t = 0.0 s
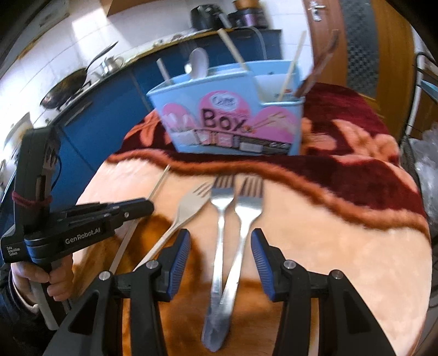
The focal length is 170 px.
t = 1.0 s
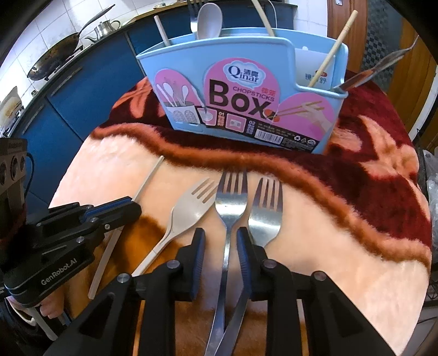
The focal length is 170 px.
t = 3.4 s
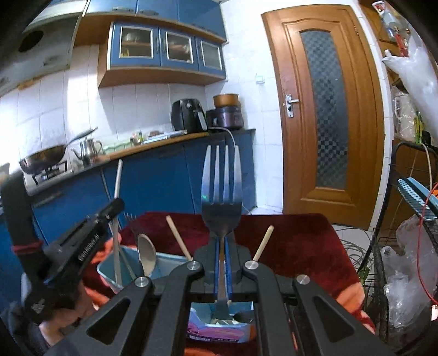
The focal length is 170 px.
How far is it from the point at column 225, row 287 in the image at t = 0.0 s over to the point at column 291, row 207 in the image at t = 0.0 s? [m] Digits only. 0.092
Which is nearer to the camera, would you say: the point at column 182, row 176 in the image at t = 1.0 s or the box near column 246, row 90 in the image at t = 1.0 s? box near column 246, row 90 in the image at t = 1.0 s
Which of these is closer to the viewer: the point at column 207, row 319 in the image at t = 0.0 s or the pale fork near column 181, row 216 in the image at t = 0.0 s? point at column 207, row 319 in the image at t = 0.0 s
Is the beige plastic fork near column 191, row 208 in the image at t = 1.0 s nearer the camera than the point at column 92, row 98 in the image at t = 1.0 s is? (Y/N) Y.
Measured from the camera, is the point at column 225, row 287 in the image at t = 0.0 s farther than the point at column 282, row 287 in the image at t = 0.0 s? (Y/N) Y.
